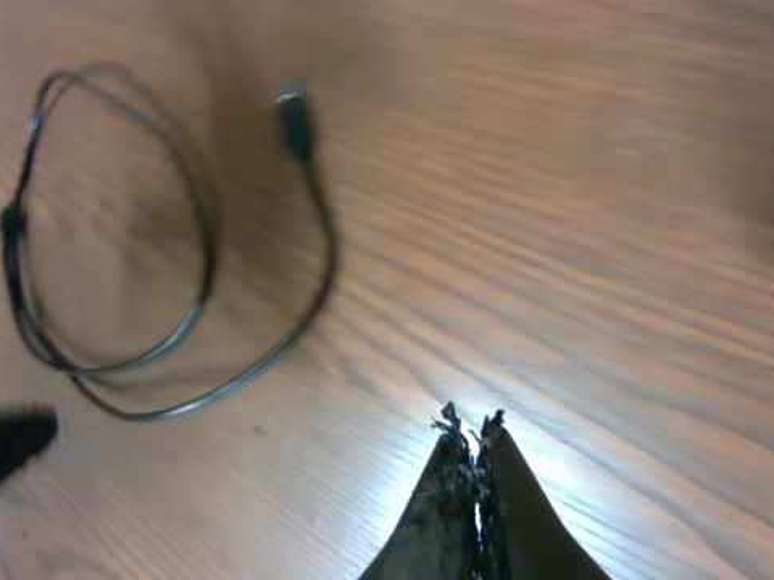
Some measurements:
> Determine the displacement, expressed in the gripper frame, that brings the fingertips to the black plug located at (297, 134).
left by 85 millimetres, up by 30 millimetres, forward by 212 millimetres
